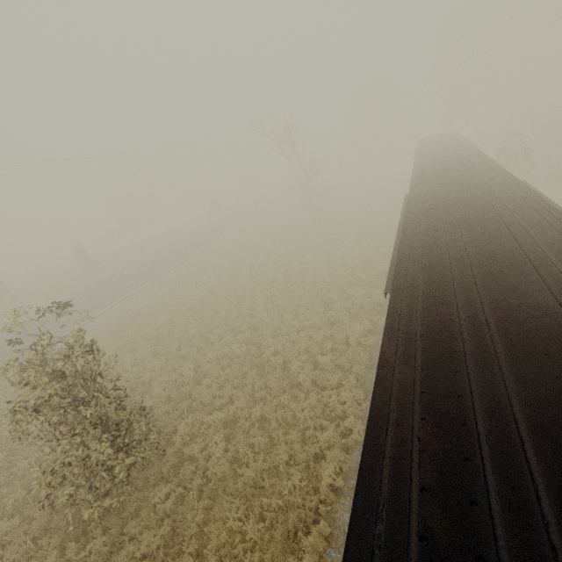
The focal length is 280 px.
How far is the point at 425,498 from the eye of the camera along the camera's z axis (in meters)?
2.26

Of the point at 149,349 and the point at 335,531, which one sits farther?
the point at 149,349

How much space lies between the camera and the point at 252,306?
16500 mm

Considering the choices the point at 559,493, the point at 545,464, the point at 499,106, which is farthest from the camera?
the point at 499,106

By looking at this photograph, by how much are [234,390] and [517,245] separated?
9.64 m

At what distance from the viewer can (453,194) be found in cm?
893

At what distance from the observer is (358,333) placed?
1227 cm

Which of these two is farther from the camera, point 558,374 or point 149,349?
point 149,349

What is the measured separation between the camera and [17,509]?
8.68m

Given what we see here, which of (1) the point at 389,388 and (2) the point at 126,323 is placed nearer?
(1) the point at 389,388

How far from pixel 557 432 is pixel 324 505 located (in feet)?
21.1

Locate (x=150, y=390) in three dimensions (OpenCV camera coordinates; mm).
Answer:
(-5503, 4614, 11859)

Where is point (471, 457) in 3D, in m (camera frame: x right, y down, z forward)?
(1.62, 1.51, 2.39)

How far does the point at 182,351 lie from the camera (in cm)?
1338

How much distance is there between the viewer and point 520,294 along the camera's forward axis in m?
4.00

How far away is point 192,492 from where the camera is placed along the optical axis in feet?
25.6

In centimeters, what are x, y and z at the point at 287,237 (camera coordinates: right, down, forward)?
(60, -396, 2558)

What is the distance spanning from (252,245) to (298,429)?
19.2 m

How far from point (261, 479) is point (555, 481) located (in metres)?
7.69

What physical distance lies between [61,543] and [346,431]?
840cm

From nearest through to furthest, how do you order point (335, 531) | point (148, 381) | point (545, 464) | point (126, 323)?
point (545, 464), point (335, 531), point (148, 381), point (126, 323)
